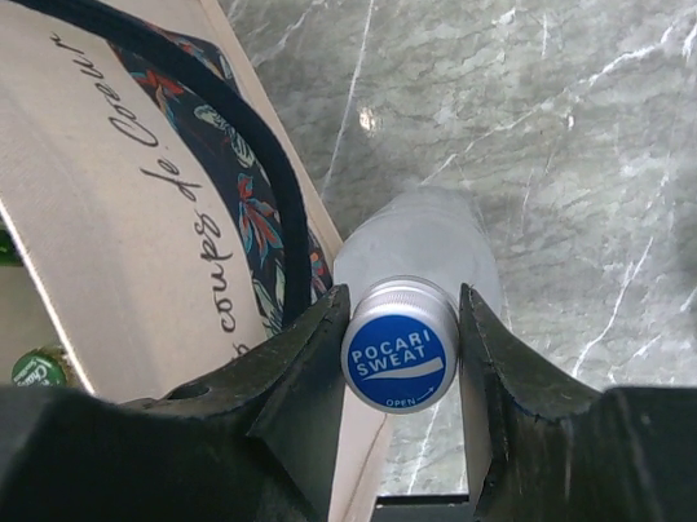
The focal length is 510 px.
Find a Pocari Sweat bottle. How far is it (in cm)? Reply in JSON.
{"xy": [404, 264], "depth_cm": 16.4}
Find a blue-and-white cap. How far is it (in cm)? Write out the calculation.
Pixel: (401, 335)
Edges: (399, 278), (399, 412)
Span in pixels = 412 - 278 = 134 px
True span: about 3.4 cm
Distance = focal length * true span / span in pixels = 510 * 3.4 / 134 = 12.9 cm
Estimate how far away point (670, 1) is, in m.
0.334
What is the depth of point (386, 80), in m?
0.362
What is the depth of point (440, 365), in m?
0.126
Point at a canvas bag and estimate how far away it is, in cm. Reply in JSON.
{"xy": [136, 208], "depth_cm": 16.2}
